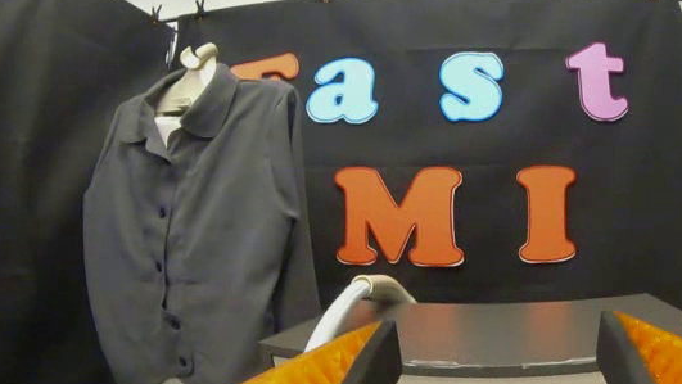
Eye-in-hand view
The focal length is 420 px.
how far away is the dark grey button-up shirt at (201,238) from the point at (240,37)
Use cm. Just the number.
122.2
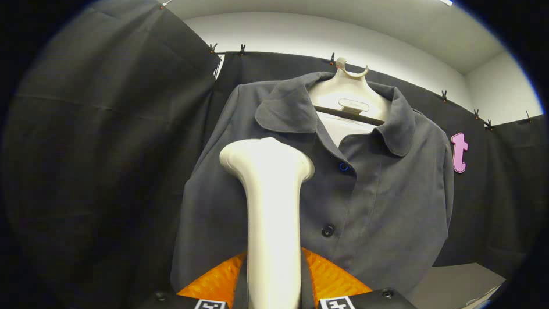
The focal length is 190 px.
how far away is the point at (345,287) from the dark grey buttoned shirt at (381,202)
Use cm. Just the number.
18.6
